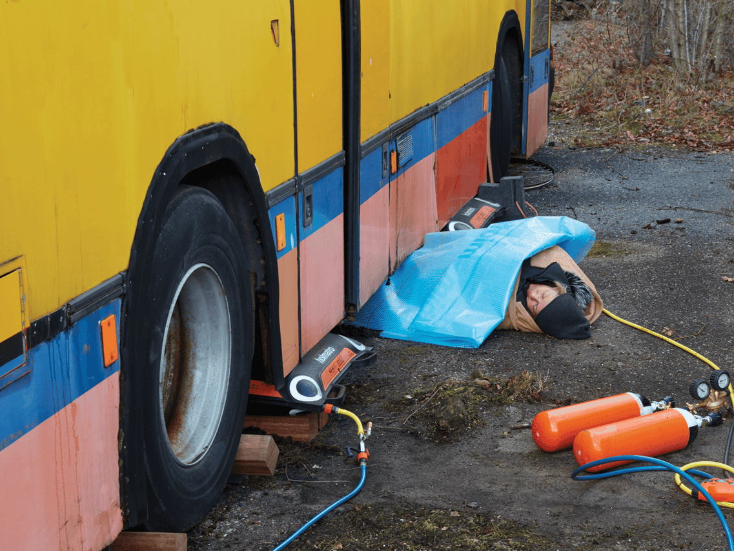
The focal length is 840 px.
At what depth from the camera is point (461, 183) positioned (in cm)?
677

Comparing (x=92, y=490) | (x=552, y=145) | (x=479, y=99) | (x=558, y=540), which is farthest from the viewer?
(x=552, y=145)

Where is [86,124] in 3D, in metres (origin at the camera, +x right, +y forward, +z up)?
(-0.69, 2.07, 0.37)

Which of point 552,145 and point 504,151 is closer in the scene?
point 504,151

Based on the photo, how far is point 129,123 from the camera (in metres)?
2.27

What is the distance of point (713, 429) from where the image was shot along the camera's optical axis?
12.4 feet

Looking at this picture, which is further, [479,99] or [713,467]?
[479,99]

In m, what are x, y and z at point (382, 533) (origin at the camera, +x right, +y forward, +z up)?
(0.06, 3.03, -0.94)

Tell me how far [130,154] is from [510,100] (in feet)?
21.8

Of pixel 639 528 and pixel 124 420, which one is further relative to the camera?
pixel 639 528

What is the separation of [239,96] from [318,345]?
5.04 feet

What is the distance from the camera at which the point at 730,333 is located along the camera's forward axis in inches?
195

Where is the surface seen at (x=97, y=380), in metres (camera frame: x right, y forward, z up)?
(-0.72, 2.23, -0.28)

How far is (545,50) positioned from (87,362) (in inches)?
328

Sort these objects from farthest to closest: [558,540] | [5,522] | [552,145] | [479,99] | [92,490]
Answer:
[552,145], [479,99], [558,540], [92,490], [5,522]

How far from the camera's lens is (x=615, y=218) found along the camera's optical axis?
25.2 feet

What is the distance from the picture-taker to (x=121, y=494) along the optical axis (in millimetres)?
2446

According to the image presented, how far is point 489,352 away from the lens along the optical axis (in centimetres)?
482

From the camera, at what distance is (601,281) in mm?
6027

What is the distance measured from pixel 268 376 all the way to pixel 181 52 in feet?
4.86

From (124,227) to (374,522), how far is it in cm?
150

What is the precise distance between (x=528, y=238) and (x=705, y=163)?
5.49 meters

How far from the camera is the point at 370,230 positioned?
4.62 metres
